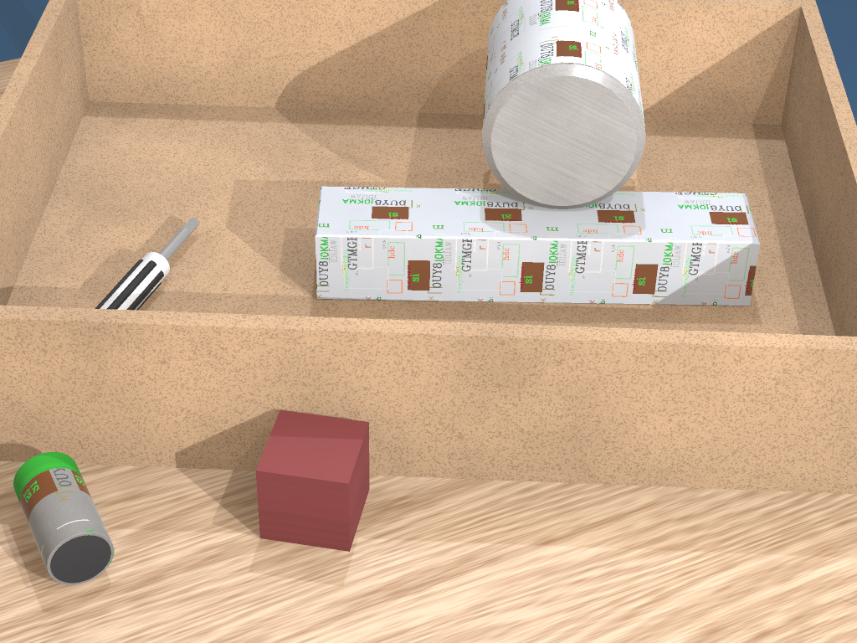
| d(the battery at x=63, y=518, the can at x=562, y=101) | 285 millimeters |
| the box at x=534, y=248 vs the battery at x=63, y=518 nearer | the battery |
| distance camera to the can at x=562, y=101 | 731 millimeters |
